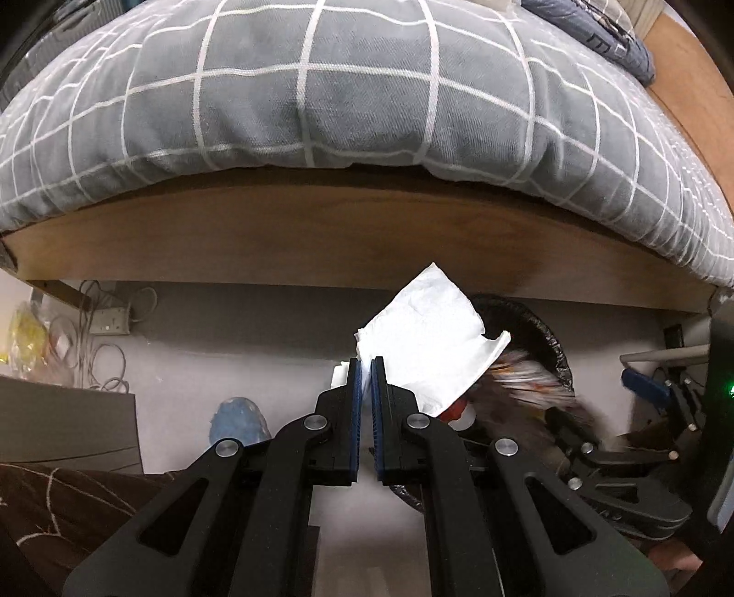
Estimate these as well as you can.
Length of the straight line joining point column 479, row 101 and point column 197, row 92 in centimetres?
11.8 centimetres
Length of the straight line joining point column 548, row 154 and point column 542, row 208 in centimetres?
8.2 centimetres
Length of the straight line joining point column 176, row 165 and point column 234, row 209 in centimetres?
6.7 centimetres
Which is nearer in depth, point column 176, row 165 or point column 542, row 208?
Point column 176, row 165
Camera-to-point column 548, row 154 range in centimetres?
9.9 centimetres
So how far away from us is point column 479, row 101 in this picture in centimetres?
8.5 centimetres
